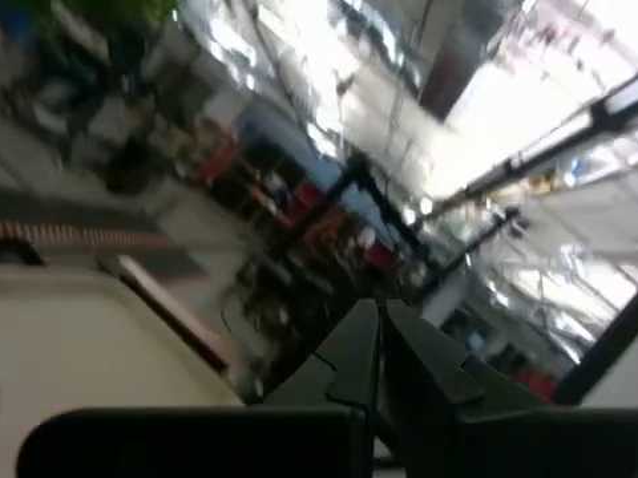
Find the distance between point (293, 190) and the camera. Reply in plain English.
Relative to the camera, point (293, 190) sits at a depth of 4743 millimeters.

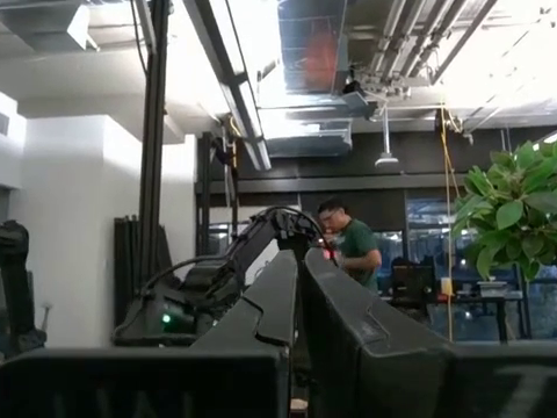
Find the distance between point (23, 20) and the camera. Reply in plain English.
Relative to the camera, point (23, 20) sits at a depth of 2700 millimeters.

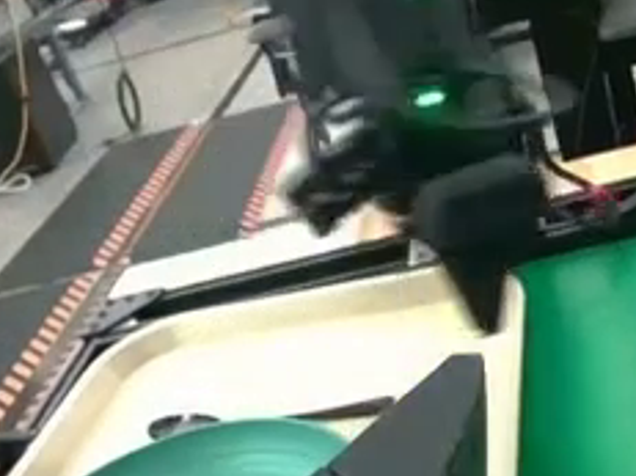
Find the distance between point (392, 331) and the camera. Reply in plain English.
Relative to the camera, point (392, 331) sits at a depth of 820 millimeters.

